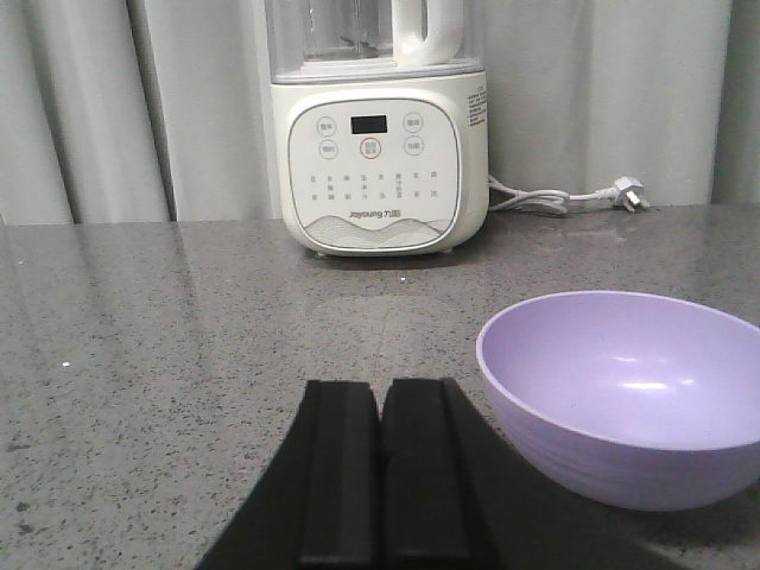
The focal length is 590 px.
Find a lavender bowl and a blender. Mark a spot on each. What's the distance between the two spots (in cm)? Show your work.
Lavender bowl: at (624, 392), depth ≈ 30.8 cm
Blender: at (378, 80), depth ≈ 48.7 cm
Difference across the image ≈ 25.4 cm
Depth difference = 48.7 − 30.8 = 17.9 cm
Total distance = √(difference across the image² + depth difference²) = √(25.4² + 17.9²) = 31.1 cm
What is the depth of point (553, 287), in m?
0.479
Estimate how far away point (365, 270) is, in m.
0.542
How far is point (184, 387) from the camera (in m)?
0.376
